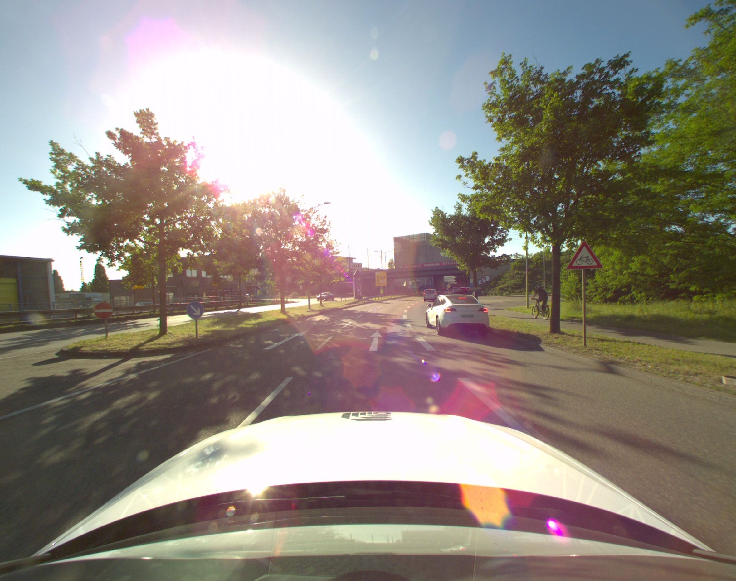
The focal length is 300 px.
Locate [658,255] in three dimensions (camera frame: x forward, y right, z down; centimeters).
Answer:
(1564, 1465, -174)

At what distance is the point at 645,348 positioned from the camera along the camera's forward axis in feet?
24.9

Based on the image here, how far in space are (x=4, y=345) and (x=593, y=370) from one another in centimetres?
1753

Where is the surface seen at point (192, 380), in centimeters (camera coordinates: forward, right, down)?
(562, -332, 168)

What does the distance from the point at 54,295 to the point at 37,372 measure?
32.9 m

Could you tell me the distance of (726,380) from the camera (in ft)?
15.6

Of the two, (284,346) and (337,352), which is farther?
(284,346)

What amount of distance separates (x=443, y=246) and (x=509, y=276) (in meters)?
44.0

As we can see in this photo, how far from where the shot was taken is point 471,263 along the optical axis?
2052 centimetres

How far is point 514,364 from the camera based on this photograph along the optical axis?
6.85 meters

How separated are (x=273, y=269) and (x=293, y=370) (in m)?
15.3

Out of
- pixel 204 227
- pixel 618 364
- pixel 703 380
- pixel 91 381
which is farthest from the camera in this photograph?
pixel 204 227

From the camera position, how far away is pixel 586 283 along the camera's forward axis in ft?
82.3

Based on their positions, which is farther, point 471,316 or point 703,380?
point 471,316

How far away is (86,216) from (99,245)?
115cm

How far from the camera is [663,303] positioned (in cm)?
1743

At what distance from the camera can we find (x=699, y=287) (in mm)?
16440

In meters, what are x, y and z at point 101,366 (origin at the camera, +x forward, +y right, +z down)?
(6.86, -6.18, 1.74)

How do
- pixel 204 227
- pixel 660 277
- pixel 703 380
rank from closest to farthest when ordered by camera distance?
pixel 703 380 → pixel 204 227 → pixel 660 277

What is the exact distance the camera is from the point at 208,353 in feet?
27.5

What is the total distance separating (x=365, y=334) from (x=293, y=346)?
3.70 m

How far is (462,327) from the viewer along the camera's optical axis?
425 inches
